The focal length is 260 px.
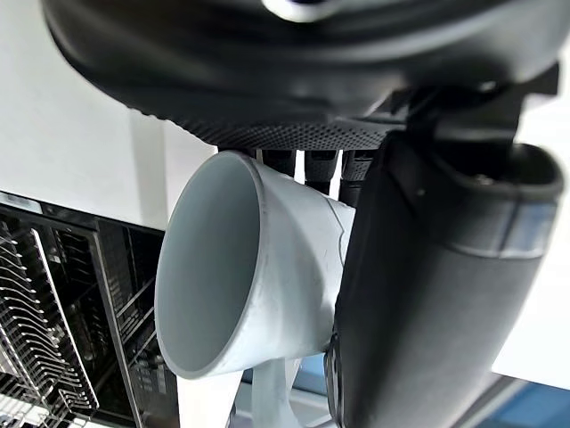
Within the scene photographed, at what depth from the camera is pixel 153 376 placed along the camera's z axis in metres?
0.430

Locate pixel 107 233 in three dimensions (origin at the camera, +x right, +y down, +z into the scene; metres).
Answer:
(-0.215, 0.006, 0.297)

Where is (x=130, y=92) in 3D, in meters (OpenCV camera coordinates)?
(-0.031, -0.025, 0.049)

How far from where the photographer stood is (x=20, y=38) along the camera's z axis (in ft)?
0.668

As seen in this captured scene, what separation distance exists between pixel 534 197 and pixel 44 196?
0.397 m

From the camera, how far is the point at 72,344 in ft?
1.428

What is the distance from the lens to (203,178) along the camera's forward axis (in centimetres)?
10.4

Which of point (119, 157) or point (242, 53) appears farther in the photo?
point (119, 157)

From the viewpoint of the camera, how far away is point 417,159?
0.140 feet

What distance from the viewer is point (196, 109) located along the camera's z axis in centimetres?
5.3

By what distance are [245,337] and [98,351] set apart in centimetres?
51.3

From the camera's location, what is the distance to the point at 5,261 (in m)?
0.347

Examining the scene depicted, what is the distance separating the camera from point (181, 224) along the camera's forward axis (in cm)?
11.1

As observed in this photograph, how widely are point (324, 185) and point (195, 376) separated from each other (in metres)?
0.101

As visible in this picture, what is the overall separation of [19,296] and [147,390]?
0.244m

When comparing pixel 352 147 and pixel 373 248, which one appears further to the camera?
pixel 352 147

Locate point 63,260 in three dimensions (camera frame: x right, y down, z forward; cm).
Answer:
(-30.7, 4.3, 34.4)

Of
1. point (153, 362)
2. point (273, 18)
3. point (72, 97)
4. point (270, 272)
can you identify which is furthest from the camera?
point (153, 362)

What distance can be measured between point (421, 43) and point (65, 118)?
1.006 ft

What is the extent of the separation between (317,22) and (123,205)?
0.972 ft

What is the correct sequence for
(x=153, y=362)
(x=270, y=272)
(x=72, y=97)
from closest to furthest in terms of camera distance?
(x=270, y=272) < (x=72, y=97) < (x=153, y=362)

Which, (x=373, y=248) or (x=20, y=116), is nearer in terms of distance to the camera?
(x=373, y=248)

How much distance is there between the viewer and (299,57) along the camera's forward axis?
4.1cm
